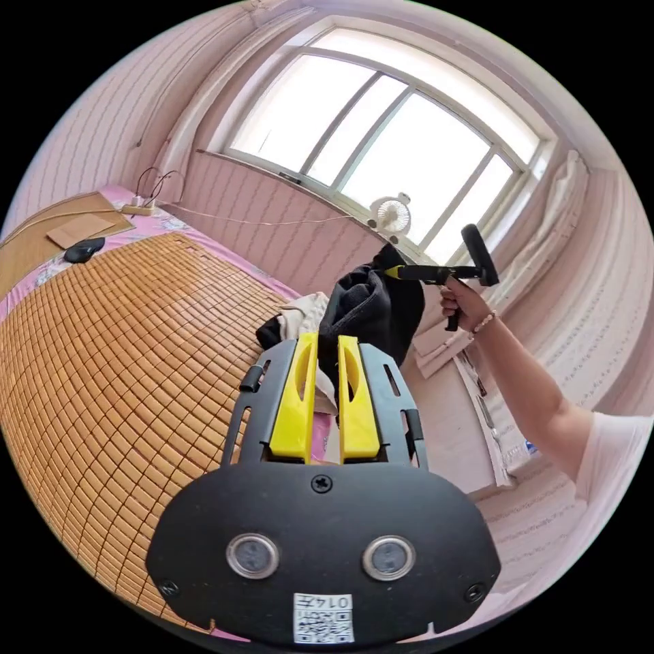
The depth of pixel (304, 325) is 19.4 inches.
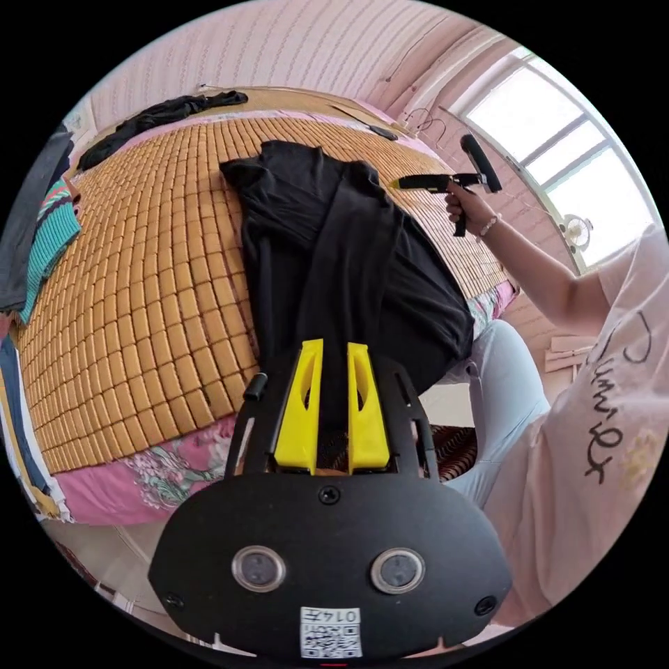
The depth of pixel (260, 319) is 8.2 inches.
